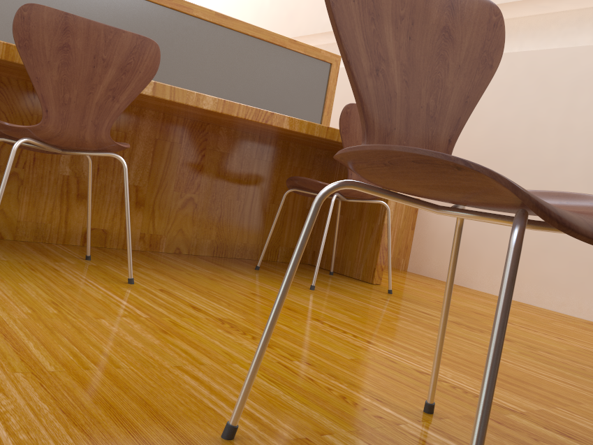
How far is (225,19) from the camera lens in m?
2.61

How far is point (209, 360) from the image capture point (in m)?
1.15

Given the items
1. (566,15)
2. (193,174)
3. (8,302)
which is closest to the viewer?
(8,302)

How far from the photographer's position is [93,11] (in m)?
2.28

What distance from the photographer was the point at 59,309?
133cm

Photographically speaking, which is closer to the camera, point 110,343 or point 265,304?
point 110,343

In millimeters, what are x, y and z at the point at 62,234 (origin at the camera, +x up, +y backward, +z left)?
(-44, -2277, 869)

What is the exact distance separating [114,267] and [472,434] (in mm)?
1613

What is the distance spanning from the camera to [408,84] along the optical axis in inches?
35.2

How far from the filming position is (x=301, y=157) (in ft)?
9.53

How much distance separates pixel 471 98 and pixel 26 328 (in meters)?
0.89

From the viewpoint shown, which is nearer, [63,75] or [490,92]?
[63,75]

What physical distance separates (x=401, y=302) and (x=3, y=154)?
1507 millimetres

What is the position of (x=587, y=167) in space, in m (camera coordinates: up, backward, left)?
(0.24, -2.79, -1.29)

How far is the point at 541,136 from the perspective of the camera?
9.75 feet

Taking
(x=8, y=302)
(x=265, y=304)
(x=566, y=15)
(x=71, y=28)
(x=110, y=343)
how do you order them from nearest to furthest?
(x=110, y=343) < (x=8, y=302) < (x=71, y=28) < (x=265, y=304) < (x=566, y=15)

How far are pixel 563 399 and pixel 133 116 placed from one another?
1.78 metres

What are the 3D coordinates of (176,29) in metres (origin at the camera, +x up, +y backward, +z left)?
(0.78, -2.49, 0.48)

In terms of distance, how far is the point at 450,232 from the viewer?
3324 millimetres

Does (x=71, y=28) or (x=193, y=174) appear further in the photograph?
(x=193, y=174)

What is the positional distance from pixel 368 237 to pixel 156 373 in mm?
1795

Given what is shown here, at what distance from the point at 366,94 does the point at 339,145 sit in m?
1.77

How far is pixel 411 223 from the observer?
137 inches
